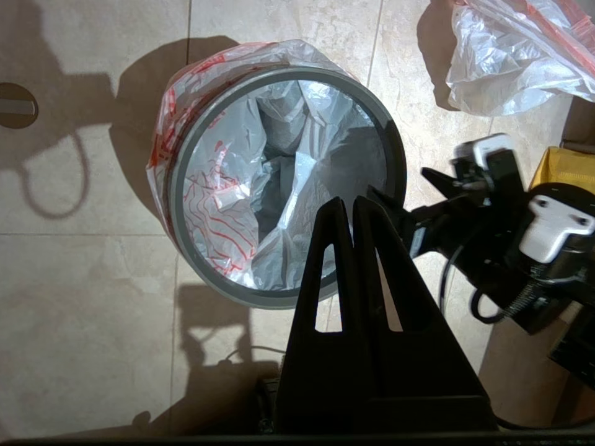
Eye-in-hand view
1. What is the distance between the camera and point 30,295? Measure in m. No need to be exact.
Around 0.64 m.
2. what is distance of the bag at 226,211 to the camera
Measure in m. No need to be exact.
Around 0.49 m.
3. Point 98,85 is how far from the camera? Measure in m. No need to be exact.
Around 0.59 m.
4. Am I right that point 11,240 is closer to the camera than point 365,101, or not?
No.
